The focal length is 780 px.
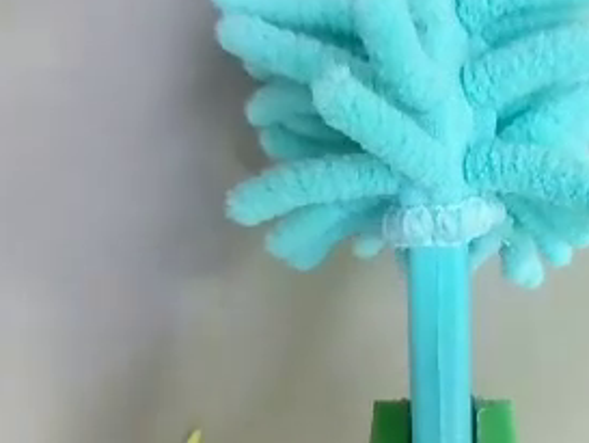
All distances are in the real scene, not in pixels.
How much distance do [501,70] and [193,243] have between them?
0.396ft

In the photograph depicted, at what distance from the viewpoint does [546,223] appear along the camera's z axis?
127 millimetres

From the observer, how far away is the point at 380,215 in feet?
0.41

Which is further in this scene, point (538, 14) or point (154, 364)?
point (154, 364)

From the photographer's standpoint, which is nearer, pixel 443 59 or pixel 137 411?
pixel 443 59

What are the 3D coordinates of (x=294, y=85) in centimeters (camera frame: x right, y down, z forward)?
(0.0, -2.2, 12.5)

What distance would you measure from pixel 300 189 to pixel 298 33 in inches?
0.97

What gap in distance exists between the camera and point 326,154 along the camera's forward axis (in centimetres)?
12.7

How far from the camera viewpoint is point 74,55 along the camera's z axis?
20.9 centimetres

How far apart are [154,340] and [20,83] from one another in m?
0.08

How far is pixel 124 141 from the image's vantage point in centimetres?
21.2

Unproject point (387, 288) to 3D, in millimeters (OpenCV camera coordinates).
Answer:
(27, 19, 225)

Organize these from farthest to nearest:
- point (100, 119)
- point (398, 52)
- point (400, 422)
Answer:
1. point (100, 119)
2. point (400, 422)
3. point (398, 52)

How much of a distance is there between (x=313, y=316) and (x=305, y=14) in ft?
0.39

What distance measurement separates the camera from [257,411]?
0.727 feet

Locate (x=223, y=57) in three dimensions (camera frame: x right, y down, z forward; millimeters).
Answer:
(-21, -45, 215)

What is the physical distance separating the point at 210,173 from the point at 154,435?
0.248 ft

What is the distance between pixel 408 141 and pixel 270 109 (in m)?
0.03

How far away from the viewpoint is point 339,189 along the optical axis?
4.76 inches

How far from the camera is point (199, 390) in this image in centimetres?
21.9

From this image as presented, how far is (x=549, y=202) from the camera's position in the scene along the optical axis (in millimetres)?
122

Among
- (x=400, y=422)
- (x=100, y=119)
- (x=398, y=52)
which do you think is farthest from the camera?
(x=100, y=119)

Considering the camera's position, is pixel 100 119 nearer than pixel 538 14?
No
